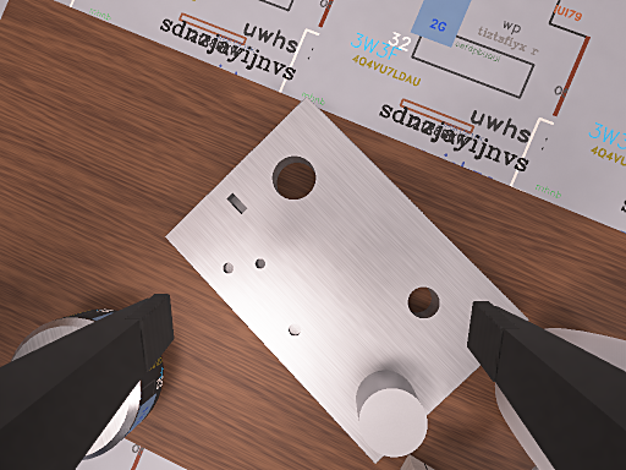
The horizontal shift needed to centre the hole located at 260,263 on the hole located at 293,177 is 0.057 m.
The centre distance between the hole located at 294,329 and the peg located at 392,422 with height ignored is 0.069 m.
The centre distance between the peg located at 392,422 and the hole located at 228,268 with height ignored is 0.125 m.
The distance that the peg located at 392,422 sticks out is 0.025 m.
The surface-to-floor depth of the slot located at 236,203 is 0.009 m.
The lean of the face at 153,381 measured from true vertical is 0°.
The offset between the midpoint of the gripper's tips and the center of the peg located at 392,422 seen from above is 0.076 m.
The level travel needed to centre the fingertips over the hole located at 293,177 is 0.071 m.
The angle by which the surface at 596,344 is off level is 87°.
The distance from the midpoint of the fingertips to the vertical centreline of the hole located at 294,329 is 0.031 m.
